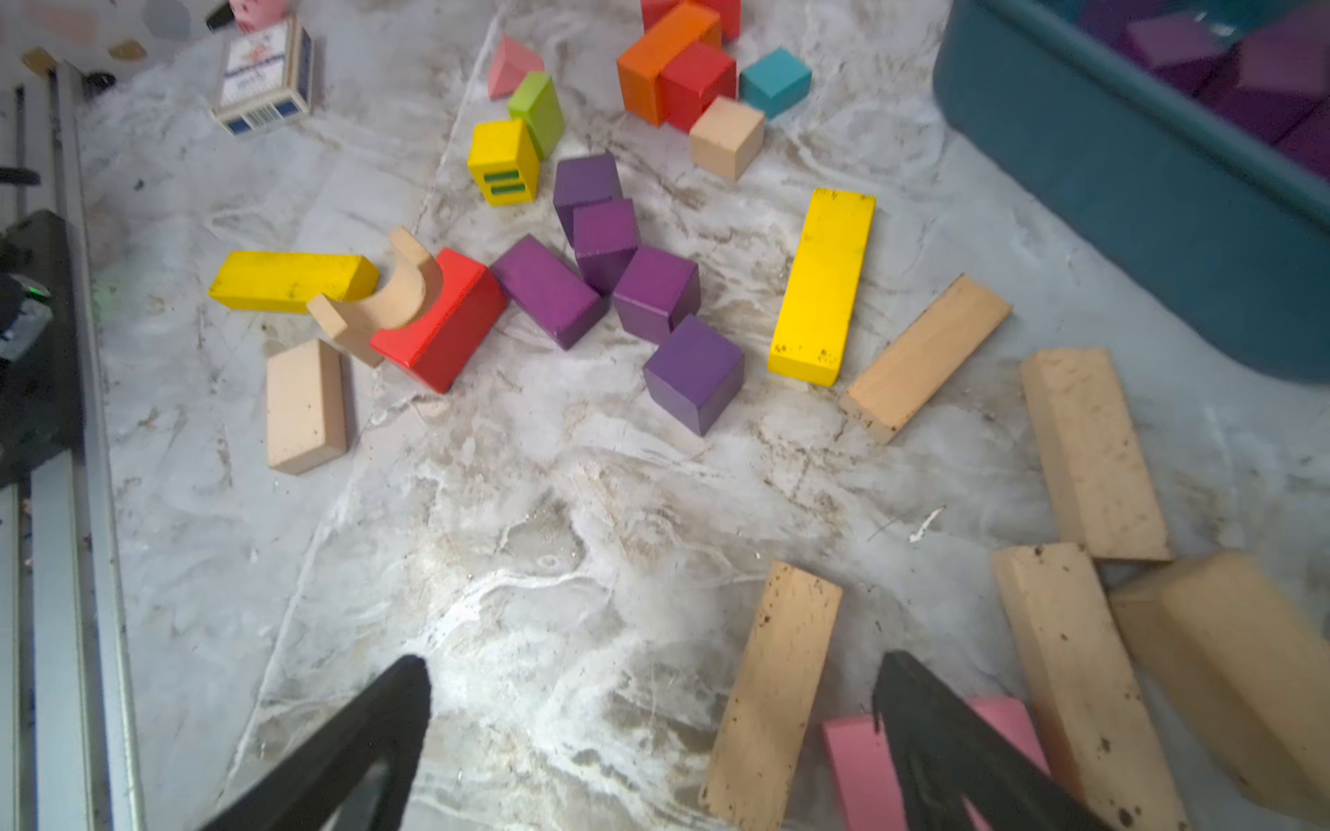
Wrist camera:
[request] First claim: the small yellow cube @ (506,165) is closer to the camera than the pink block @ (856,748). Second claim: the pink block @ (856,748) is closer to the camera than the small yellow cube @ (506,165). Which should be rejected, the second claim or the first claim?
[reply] the first claim
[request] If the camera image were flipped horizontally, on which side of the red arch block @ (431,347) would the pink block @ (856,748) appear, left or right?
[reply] left
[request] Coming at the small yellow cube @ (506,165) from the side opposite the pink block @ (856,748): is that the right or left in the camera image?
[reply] left
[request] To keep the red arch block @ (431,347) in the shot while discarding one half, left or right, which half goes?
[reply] right
